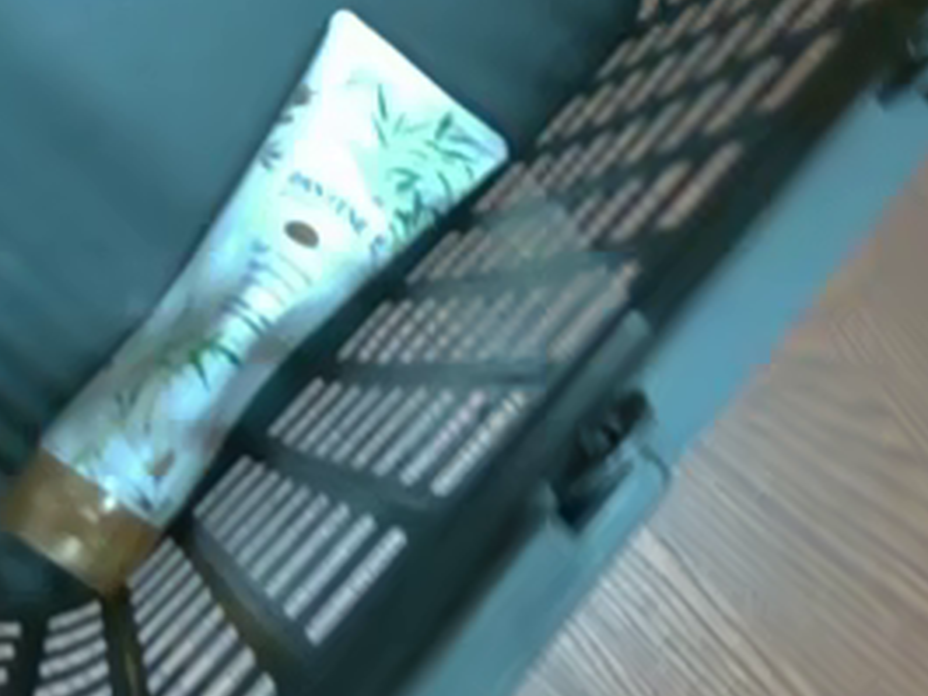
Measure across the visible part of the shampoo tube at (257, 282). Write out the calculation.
True span ≈ 21.0 cm
Edges: (36, 548), (426, 80)
Span in the image = √((426 - 36)² + (548 - 80)²) = 609 px
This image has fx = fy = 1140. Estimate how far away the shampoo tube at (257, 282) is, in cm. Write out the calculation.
Distance = focal length · true span / span in the image = 1140 · 21.0 / 609 = 39.3 cm
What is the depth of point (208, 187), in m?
0.41
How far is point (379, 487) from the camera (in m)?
0.26
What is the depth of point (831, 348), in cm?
52.6
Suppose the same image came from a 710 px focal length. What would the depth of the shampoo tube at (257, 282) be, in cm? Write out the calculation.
Distance = focal length · true span / span in the image = 710 · 21.0 / 609 = 24.5 cm
